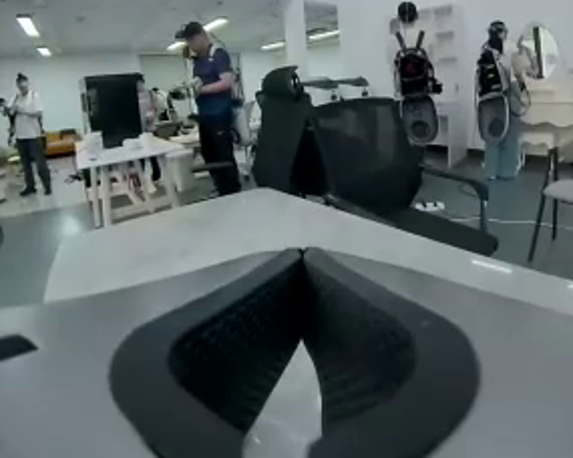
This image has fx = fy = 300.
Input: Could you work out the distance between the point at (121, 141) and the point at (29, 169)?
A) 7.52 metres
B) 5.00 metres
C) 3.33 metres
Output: C
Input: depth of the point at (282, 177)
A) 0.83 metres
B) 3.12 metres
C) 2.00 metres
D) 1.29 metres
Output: D
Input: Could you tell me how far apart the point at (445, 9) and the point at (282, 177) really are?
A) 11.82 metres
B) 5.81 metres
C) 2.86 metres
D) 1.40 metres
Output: C
